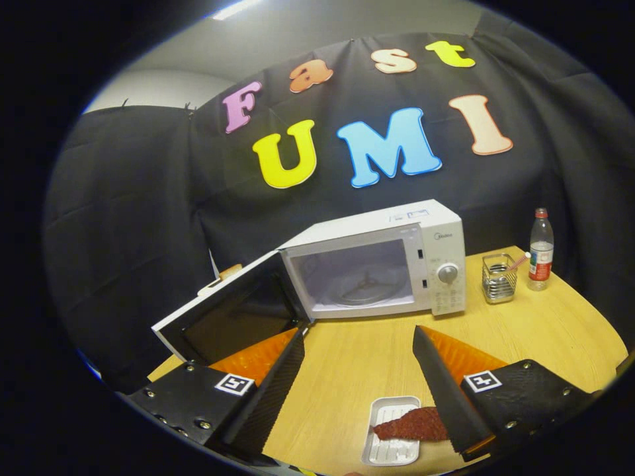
Q: Of pixel [532, 194] and the bottle at [540, 250], which lies nearer to the camera? Use a full sentence.
A: Comparing how far pixel [532, 194] and the bottle at [540, 250] are from the camera, the nearer is the bottle at [540, 250].
Q: What is the depth value of the wooden worktop at [359, 351]? Use a full sentence.
A: The wooden worktop at [359, 351] is at a depth of 0.358 meters.
Q: Judge whether pixel [397, 245] lies more than 0.6 meters away from the camera. (yes/no)
A: No
Q: which one closer to camera, pixel [408, 389] or the microwave door at [231, 318]? Use a full sentence.
A: Between pixel [408, 389] and the microwave door at [231, 318], the one closer to the camera is pixel [408, 389].
Q: depth from camera for pixel [442, 349]
Use a full sentence.
A: Pixel [442, 349] lies at roughly 0.088 meters from the camera.
Q: Find the distance between the bottle at [540, 250] and the wooden worktop at [359, 351]. Use a full sentence.
A: A string stretched from the bottle at [540, 250] to the wooden worktop at [359, 351] would measure 0.448 meters.
Q: Compute the depth of pixel [359, 185] in camera coordinates. Use a full sentence.
A: Pixel [359, 185] lies at roughly 0.765 meters from the camera.
